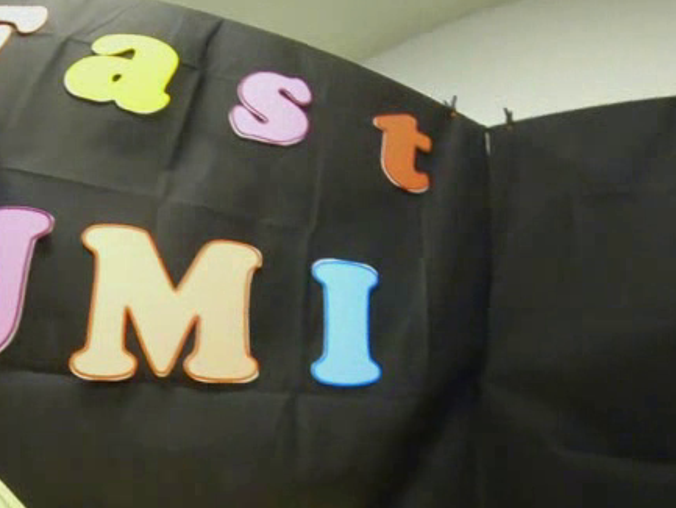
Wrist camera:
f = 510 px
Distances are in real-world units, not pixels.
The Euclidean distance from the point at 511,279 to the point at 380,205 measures 0.382m.
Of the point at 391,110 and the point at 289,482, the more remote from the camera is the point at 391,110.
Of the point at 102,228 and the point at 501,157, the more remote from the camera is the point at 501,157.
